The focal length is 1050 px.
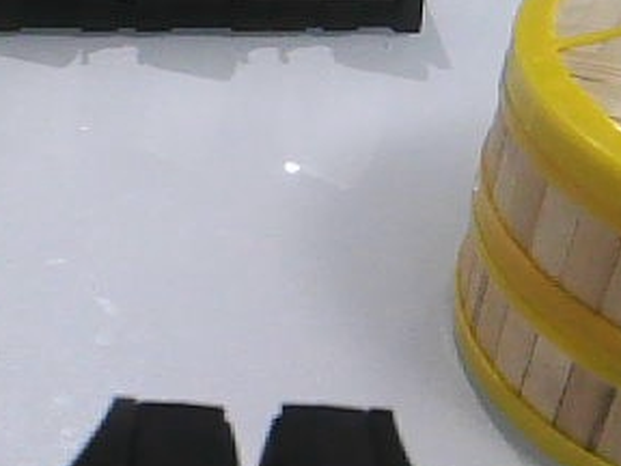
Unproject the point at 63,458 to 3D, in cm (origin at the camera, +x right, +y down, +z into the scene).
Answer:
(-9.7, 8.9, 41.1)

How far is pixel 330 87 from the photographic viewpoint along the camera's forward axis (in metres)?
0.636

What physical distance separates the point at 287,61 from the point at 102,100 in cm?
12.0

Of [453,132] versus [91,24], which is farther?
[91,24]

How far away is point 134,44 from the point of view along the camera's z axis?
66.0cm

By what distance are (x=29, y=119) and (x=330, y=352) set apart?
0.779 feet

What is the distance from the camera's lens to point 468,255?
46.7cm

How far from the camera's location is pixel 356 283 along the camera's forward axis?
50.3cm

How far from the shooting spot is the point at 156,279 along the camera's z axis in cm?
49.5

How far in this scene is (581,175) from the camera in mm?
361

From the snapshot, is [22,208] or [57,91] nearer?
[22,208]

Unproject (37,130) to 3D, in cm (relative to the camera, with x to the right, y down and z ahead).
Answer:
(-15.2, -5.7, 58.2)

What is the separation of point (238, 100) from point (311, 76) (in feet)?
0.175

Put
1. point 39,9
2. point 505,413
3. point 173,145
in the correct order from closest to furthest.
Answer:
point 505,413 → point 173,145 → point 39,9

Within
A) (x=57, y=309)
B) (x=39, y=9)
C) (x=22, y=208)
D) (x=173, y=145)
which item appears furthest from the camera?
(x=39, y=9)

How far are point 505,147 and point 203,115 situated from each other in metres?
0.241

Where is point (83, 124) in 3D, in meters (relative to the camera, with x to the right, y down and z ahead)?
(-0.128, -0.061, 0.589)

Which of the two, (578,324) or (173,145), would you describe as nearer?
(578,324)

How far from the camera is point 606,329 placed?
37.9 cm

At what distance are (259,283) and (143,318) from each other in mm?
59

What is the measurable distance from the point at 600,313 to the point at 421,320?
11.9 cm

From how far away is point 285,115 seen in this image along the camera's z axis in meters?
0.610

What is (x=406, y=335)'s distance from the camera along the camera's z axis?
0.479m
